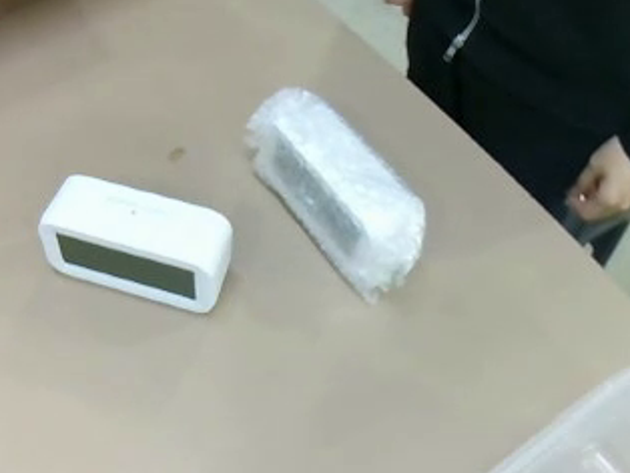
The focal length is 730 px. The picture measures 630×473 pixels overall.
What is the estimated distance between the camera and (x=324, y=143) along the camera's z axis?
552 millimetres

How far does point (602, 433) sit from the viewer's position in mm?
490

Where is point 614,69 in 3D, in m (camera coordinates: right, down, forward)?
(0.298, -0.173, 0.680)

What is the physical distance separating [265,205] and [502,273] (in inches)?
8.12

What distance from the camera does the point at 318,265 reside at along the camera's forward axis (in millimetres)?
582

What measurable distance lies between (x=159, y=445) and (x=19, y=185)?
26.4 cm

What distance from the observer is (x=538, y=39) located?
69.6 cm

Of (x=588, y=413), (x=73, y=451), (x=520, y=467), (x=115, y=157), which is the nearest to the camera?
(x=520, y=467)

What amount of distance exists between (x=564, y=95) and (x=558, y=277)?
0.225m

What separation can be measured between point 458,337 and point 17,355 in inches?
13.37

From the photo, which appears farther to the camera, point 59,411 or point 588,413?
point 59,411

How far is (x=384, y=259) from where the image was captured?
1.730 feet

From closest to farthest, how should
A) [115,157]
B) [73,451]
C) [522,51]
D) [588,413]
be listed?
[588,413] → [73,451] → [115,157] → [522,51]

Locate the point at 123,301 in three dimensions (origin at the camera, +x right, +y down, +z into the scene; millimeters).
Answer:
(-147, 48, 546)

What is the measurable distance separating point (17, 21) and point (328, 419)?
0.529 m

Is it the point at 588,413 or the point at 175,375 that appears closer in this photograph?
the point at 588,413

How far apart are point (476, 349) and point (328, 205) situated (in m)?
0.161

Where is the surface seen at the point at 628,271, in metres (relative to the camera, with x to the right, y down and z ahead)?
(0.793, 0.079, 1.730)

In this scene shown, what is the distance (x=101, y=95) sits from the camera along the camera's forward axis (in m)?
0.662

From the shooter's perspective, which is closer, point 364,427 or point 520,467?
point 520,467

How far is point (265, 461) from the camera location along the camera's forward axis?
489 millimetres

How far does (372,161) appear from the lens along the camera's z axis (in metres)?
0.544

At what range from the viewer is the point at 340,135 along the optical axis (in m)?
0.555
